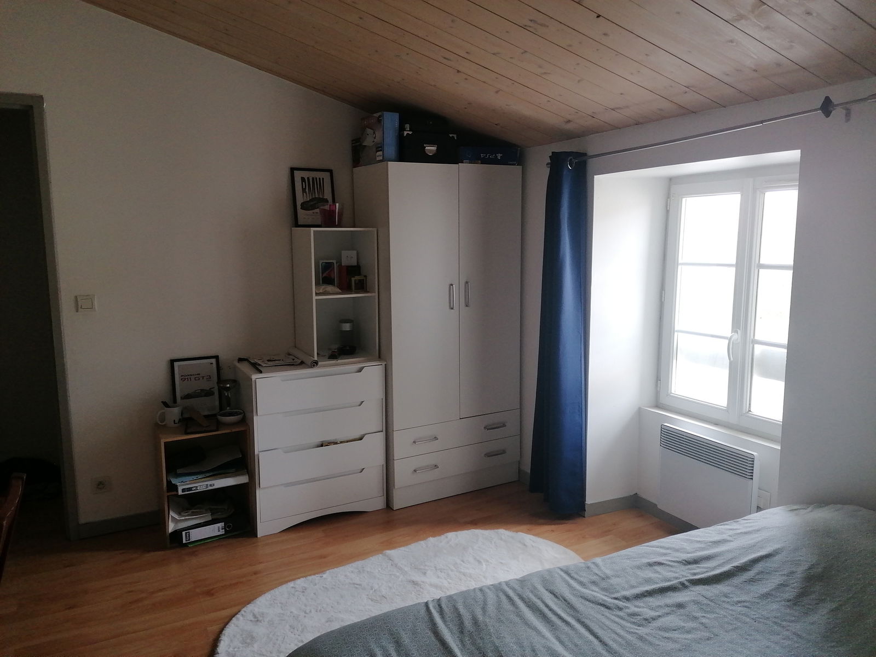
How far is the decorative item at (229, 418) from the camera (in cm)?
341.7
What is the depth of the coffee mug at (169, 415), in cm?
335.7
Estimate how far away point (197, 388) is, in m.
3.507
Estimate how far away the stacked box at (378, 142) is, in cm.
366.8
